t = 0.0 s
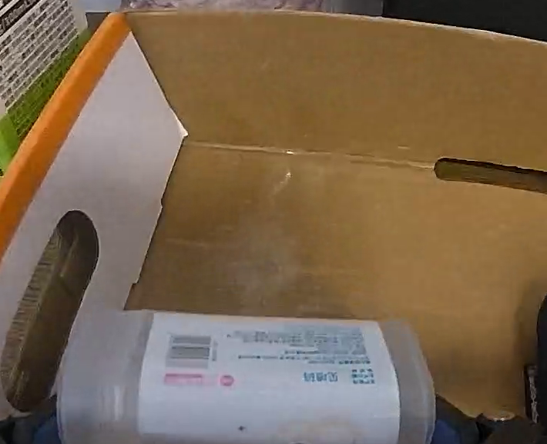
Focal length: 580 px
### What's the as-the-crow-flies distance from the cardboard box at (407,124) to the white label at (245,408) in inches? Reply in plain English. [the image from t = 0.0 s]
The actual distance between the cardboard box at (407,124) and the white label at (245,408) is close to 6.4 inches.

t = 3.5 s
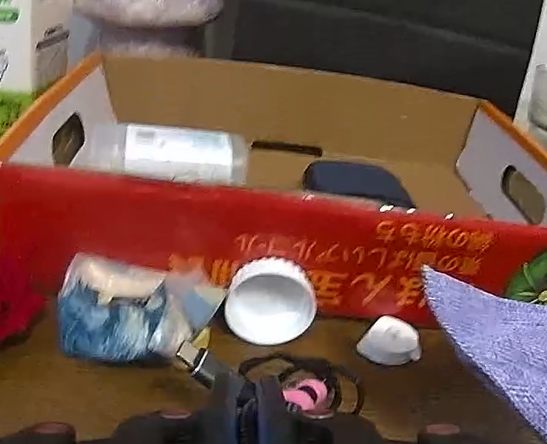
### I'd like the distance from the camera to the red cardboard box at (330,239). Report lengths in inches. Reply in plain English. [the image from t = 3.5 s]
From where the picture was taken, the red cardboard box at (330,239) is about 10.4 inches away.

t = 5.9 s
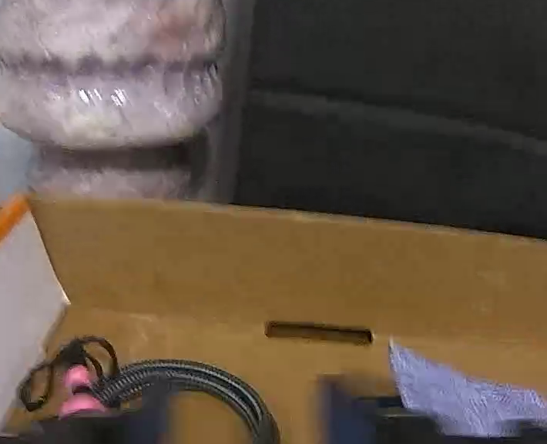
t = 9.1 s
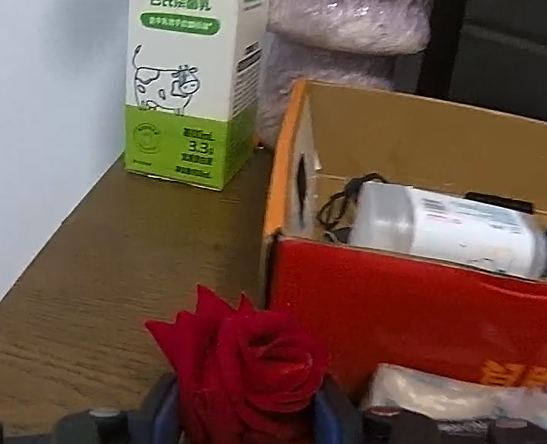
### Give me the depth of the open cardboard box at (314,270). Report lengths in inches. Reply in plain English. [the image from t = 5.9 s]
The z-distance from the camera to the open cardboard box at (314,270) is 11.8 inches.

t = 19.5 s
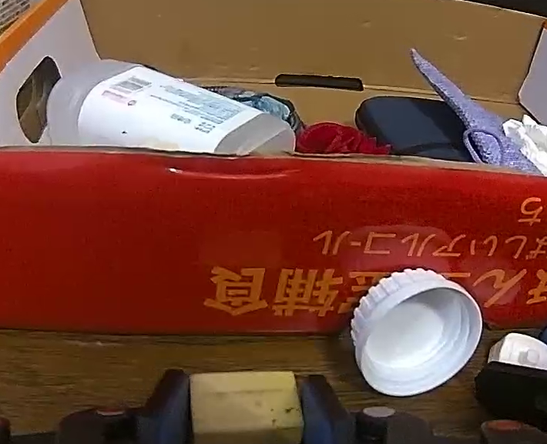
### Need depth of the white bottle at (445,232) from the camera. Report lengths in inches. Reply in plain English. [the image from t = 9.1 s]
From the lens, the white bottle at (445,232) is about 8.8 inches away.

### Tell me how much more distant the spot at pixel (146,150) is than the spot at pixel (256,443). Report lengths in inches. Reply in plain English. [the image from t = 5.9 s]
Subtracting the depth of the spot at pixel (256,443) from that of the spot at pixel (146,150) gives 2.9 inches.

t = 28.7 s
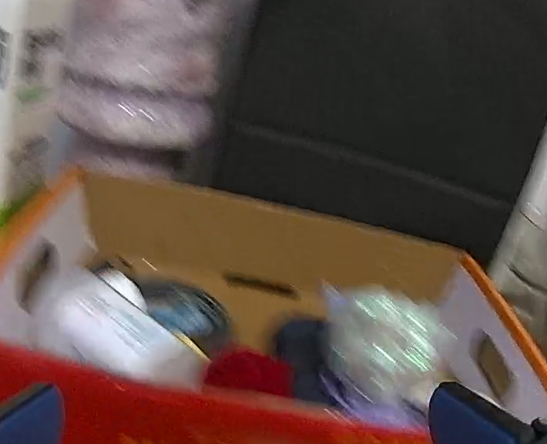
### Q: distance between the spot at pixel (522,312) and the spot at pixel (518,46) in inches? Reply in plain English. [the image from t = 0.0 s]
The straight-line distance between the spot at pixel (522,312) and the spot at pixel (518,46) is 4.0 inches.

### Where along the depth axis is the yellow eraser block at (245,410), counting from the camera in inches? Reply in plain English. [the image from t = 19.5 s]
Seen from the camera, the yellow eraser block at (245,410) lies at a depth of 5.5 inches.

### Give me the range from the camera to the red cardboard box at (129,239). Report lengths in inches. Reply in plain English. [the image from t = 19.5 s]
The red cardboard box at (129,239) lies at roughly 6.3 inches from the camera.

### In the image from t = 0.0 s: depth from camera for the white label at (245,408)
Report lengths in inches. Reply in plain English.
The camera's distance to the white label at (245,408) comes out to 4.4 inches.

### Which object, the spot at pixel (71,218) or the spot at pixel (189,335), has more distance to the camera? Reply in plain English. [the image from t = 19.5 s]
Of the spot at pixel (71,218) and the spot at pixel (189,335), the more remote from the camera is the spot at pixel (189,335).

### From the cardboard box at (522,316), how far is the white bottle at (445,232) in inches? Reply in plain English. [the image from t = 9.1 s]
In the real scene, the cardboard box at (522,316) and the white bottle at (445,232) are separated by 1.9 inches, point to point.

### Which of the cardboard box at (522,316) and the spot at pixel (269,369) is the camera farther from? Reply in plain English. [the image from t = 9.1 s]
Between the cardboard box at (522,316) and the spot at pixel (269,369), the object deeper in the scene is the cardboard box at (522,316).

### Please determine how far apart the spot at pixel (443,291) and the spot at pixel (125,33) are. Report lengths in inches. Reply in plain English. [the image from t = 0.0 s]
The direct distance between the spot at pixel (443,291) and the spot at pixel (125,33) works out to 6.1 inches.

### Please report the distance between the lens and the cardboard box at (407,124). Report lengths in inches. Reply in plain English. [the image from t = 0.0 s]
The scene depth at the cardboard box at (407,124) is 9.4 inches.

